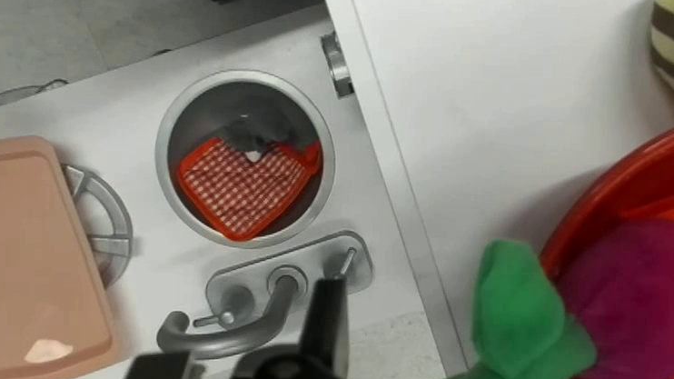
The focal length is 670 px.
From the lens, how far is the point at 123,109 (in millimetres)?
627

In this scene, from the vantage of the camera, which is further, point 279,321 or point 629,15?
point 279,321

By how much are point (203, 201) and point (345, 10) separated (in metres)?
0.43

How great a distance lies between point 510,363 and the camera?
165 millimetres

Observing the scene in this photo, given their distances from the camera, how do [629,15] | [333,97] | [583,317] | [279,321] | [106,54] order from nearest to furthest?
[583,317] → [629,15] → [279,321] → [333,97] → [106,54]

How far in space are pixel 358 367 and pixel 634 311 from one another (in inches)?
37.18

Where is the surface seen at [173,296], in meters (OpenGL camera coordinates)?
(-0.153, -0.102, -0.647)

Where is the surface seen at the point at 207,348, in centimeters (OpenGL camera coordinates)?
(-9.2, -11.4, -48.3)

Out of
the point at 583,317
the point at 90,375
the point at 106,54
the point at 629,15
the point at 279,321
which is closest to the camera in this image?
the point at 583,317

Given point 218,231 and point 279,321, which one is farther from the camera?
point 218,231

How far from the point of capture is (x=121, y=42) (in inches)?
41.41

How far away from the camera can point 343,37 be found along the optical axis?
232 millimetres

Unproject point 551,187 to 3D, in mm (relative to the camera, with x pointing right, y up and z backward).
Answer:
(78, 1, -235)

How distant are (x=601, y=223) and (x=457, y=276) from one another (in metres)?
0.06

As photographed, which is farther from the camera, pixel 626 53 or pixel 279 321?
pixel 279 321

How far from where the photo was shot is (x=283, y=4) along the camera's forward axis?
102.4cm

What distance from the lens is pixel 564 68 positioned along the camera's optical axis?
0.23 m

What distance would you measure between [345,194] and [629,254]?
17.36 inches

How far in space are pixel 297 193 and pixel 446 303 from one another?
1.308ft

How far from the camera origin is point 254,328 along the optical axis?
1.650 ft

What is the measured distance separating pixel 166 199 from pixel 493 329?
0.50 metres

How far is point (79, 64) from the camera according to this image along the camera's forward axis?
1063 millimetres

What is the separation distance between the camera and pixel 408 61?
232 mm
